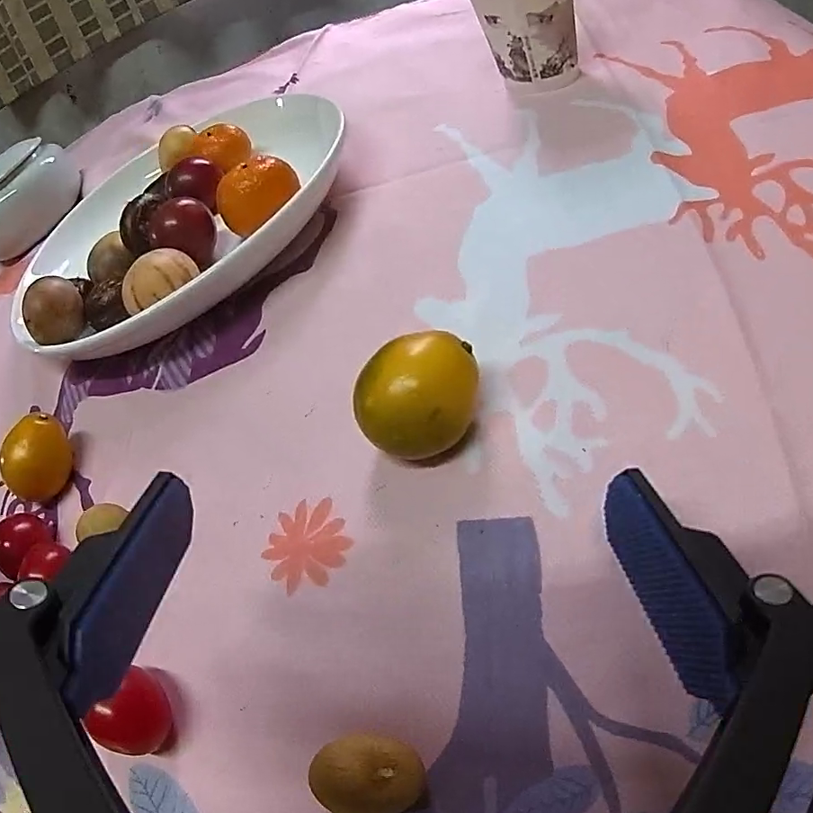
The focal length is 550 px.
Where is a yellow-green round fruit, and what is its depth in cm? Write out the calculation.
Pixel: (416, 390)
Edges: (415, 333), (415, 460)
Span in the image = 460 - 333 = 127 px
Physical span ≈ 3.9 cm
Distance = focal length * physical span / span in the image = 550 * 3.9 / 127 = 16.9 cm
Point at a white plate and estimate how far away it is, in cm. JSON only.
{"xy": [297, 127], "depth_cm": 36.2}
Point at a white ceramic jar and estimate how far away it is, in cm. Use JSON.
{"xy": [16, 200], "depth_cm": 43.1}
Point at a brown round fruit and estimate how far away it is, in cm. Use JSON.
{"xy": [361, 776], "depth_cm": 9.8}
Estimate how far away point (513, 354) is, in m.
0.19
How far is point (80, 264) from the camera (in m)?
0.36
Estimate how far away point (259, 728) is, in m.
0.13
